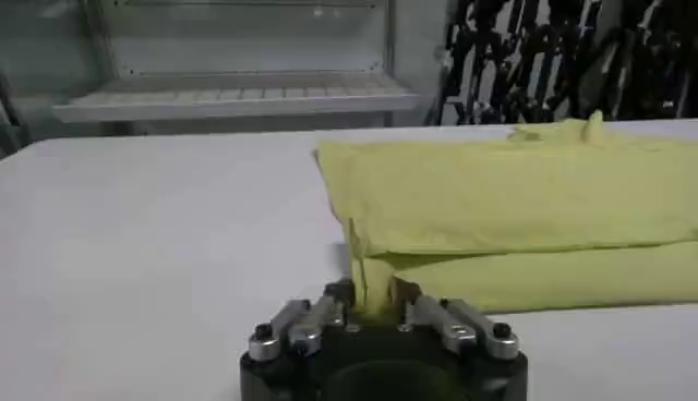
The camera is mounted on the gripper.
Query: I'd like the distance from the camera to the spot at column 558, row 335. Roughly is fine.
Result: 20 centimetres
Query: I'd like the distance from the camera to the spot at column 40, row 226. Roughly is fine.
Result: 29 centimetres
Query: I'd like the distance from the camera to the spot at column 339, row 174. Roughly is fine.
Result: 38 centimetres
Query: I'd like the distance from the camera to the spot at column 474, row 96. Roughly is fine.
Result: 111 centimetres
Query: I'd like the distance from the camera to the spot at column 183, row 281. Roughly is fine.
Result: 24 centimetres
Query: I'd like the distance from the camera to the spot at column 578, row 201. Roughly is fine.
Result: 34 centimetres
